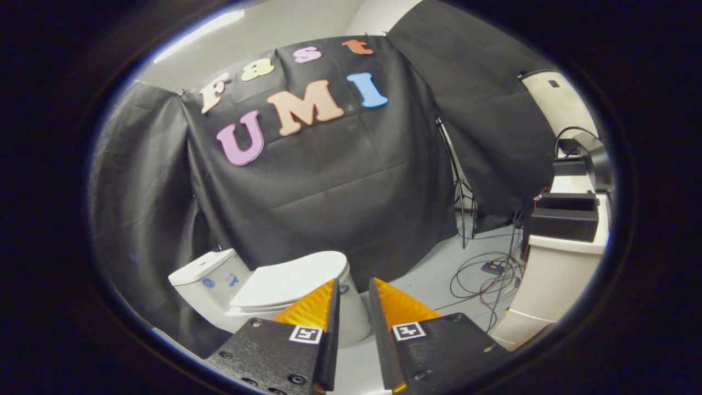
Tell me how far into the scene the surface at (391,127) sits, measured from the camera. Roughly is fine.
I'd estimate 33 inches.
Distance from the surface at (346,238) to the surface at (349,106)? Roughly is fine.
Somewhere around 32 inches.
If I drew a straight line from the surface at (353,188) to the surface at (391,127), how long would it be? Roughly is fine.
Best guess: 17 inches.
